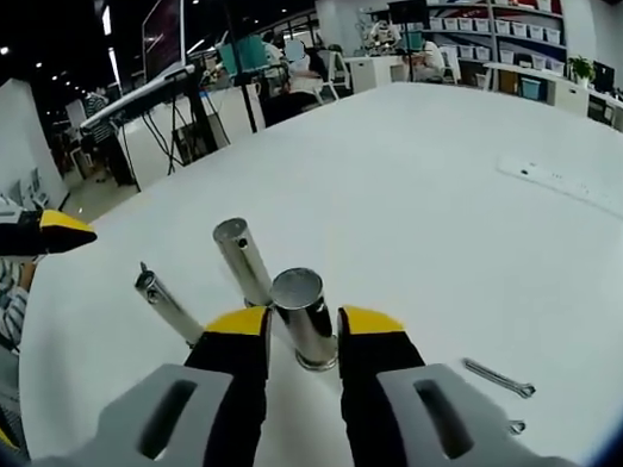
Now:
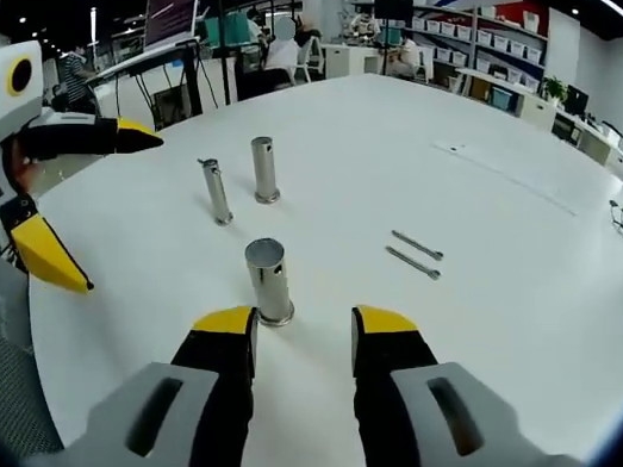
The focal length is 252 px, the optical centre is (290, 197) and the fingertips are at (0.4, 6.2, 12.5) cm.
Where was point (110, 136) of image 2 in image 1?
[36, 235]
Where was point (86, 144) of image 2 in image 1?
[16, 245]
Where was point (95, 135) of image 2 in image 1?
[22, 234]
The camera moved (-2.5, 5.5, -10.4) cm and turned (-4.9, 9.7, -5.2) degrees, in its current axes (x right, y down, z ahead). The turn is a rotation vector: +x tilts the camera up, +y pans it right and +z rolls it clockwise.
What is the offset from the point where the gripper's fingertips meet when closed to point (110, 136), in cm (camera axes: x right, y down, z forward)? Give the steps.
Same point in image 1: (36, 235)
Lens distortion: too large to triangulate
Depth by eye ≈ 16.9 cm
Right of the camera ≈ -15.3 cm
Down from the camera ≈ -5.1 cm
Offset = (right, down, depth) - fingertips = (-15.3, -5.1, 16.9) - (0.4, 6.2, 12.5) = (-15.7, -11.3, 4.4) cm
Between the fingers? no
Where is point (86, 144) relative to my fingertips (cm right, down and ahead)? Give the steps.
Same point in image 1: (16, 245)
Lens distortion: too large to triangulate
Depth by eye ≈ 15.7 cm
Right of the camera ≈ -17.2 cm
Down from the camera ≈ -4.4 cm
Offset = (right, down, depth) - fingertips = (-17.2, -4.4, 15.7) - (0.4, 6.2, 12.5) = (-17.6, -10.6, 3.2) cm
Between the fingers? no
